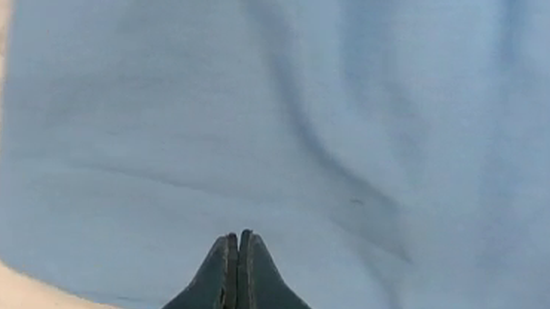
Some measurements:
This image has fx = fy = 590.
gripper advance to level with the blue cloth at 393,45 = 14.6 centimeters
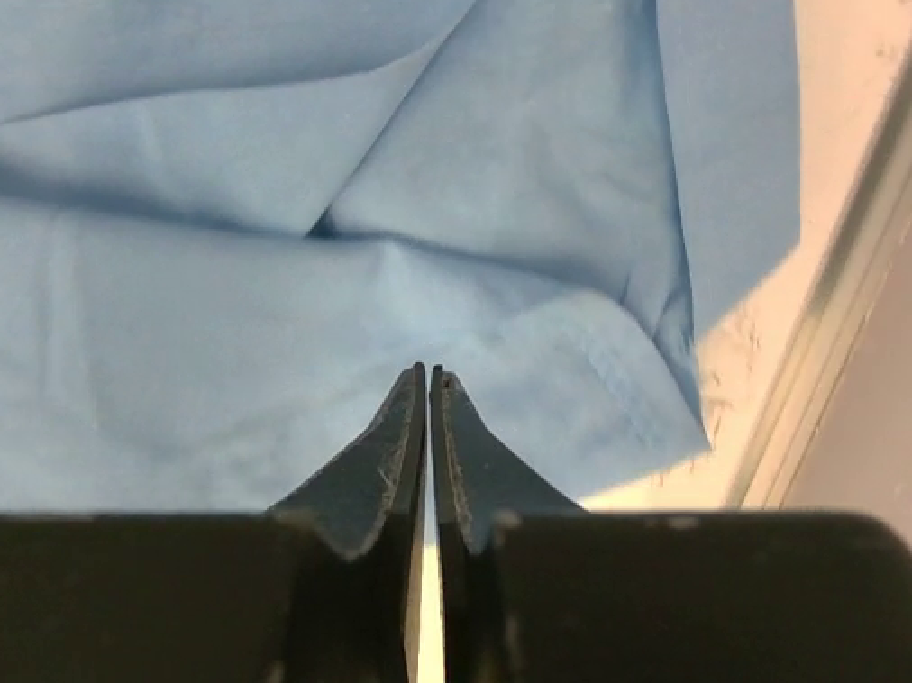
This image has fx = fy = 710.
gripper advance to level with the blue cloth at 237,137 = 7.8 centimeters
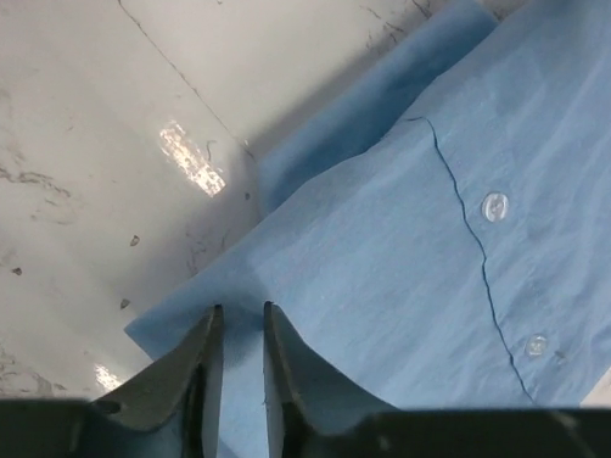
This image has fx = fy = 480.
gripper advance to level with the blue cloth at 425,297 = 2.4 centimeters
